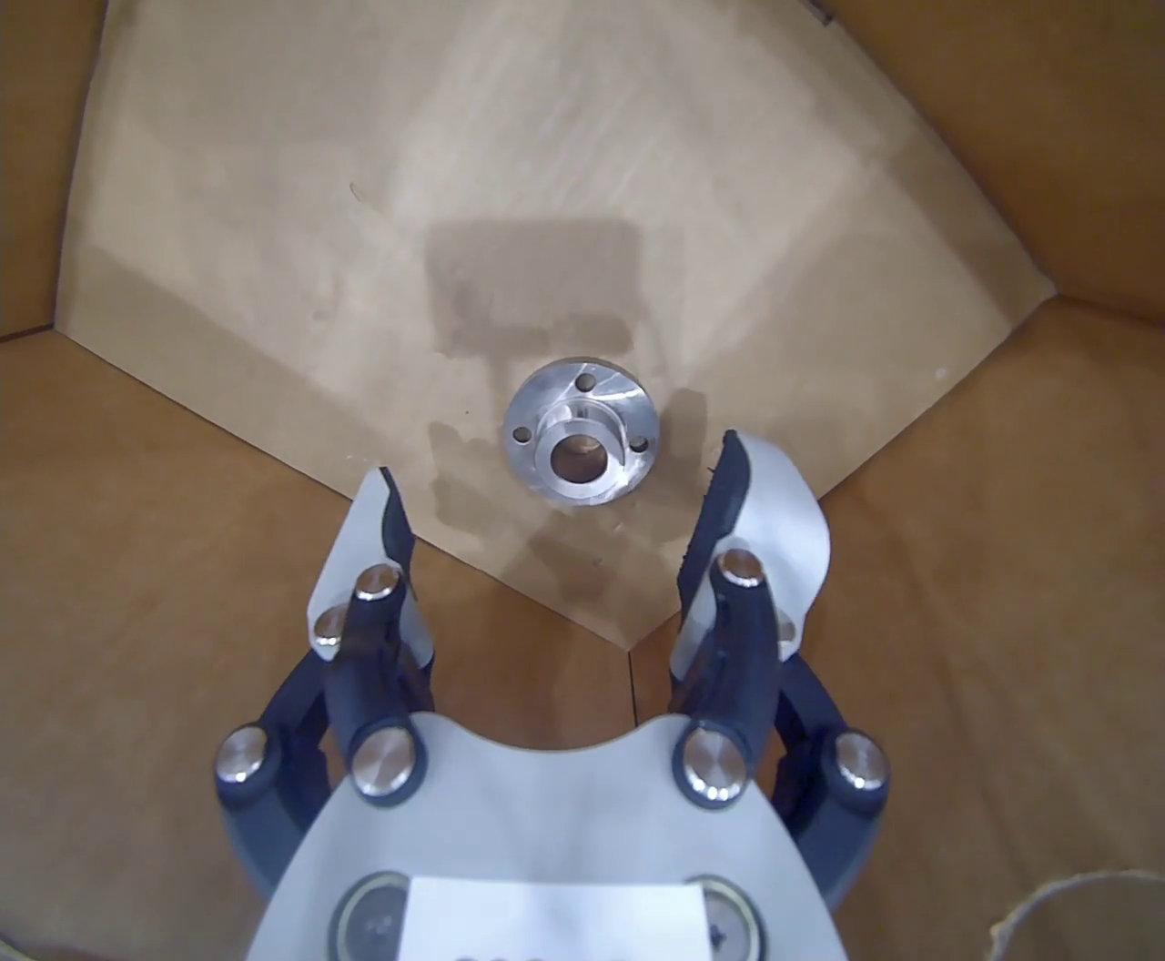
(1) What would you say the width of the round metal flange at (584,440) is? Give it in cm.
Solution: 6 centimeters
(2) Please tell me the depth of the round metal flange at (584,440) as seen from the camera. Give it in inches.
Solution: 6 inches
